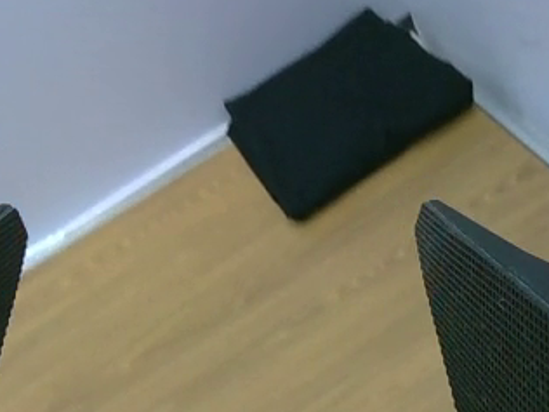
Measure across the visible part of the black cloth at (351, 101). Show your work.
Real span ≈ 23.3 cm
Opposite edges: (252, 169), (424, 52)
Span in the image = √((424 − 252)² + (169 − 52)²) = 208 px
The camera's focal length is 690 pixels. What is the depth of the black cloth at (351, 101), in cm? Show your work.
Depth = focal length × real span ÷ span in the image = 690 × 23.3 ÷ 208 = 77.3 cm
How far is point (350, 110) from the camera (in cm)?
75.6
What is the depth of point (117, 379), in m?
0.676
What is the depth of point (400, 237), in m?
0.640
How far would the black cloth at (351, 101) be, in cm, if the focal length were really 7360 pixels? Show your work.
Depth = focal length × real span ÷ span in the image = 7360 × 23.3 ÷ 208 = 824.5 cm
